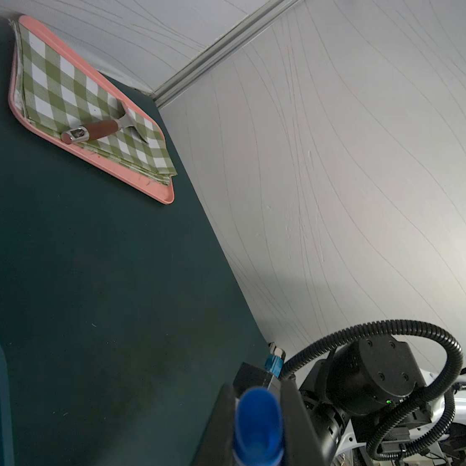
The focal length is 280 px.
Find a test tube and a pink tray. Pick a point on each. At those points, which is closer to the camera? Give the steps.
Test tube: at (259, 419), depth ≈ 7.4 cm
Pink tray: at (162, 192), depth ≈ 58.0 cm
Comparison: 7.4 < 58.0
Closer: test tube
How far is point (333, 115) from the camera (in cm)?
66.0
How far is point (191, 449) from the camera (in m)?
0.40
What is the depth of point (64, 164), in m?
0.40
